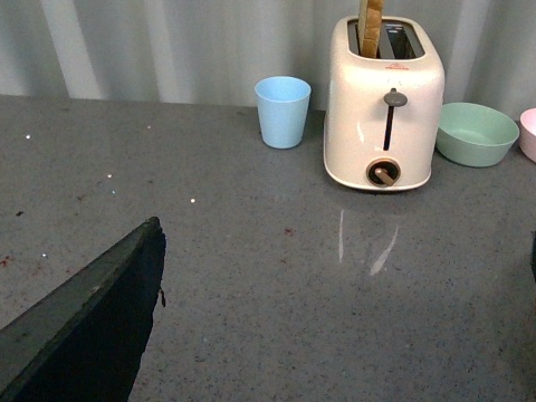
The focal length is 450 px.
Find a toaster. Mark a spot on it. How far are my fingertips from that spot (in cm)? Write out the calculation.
Where the fingertips would meet: pixel (345, 234), depth ~ 10.2 cm
Toaster: pixel (385, 101), depth ~ 46.6 cm
Ahead = object depth - fingertip depth = 46.6 - 10.2 = 36.4 cm
Right of the fingertips ~ 7.4 cm
Down from the fingertips ~ -6.3 cm
Straight-line distance = sqrt(ahead**2 + right**2 + down**2) = sqrt(36.4**2 + 7.4**2 + (-6.3)**2) = 37.7 cm
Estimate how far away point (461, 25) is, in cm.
65.3
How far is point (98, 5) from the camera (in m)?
0.685
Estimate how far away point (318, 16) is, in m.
0.696
